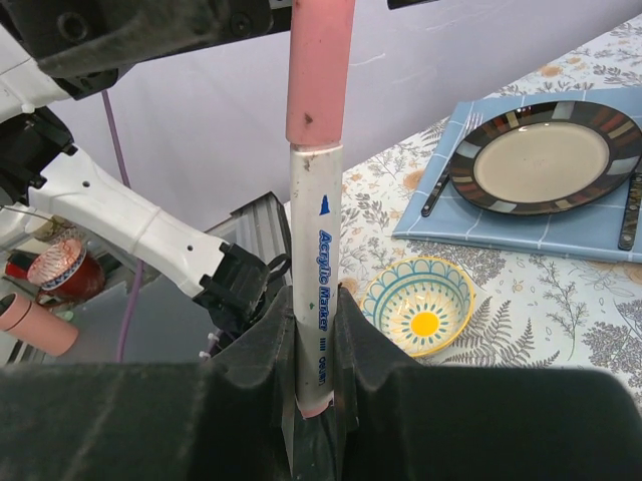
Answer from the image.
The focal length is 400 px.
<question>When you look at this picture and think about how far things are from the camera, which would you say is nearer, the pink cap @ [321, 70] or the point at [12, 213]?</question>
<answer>It's the pink cap @ [321, 70].</answer>
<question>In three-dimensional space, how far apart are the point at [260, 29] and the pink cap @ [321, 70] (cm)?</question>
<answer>~4.5 cm</answer>
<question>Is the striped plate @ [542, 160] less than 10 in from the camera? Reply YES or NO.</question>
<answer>NO</answer>
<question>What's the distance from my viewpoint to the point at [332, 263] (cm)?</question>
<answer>Depth: 10.1 cm.</answer>
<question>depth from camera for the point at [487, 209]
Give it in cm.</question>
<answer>49.0 cm, roughly.</answer>
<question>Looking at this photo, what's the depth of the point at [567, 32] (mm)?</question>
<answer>Maybe 682 mm.</answer>
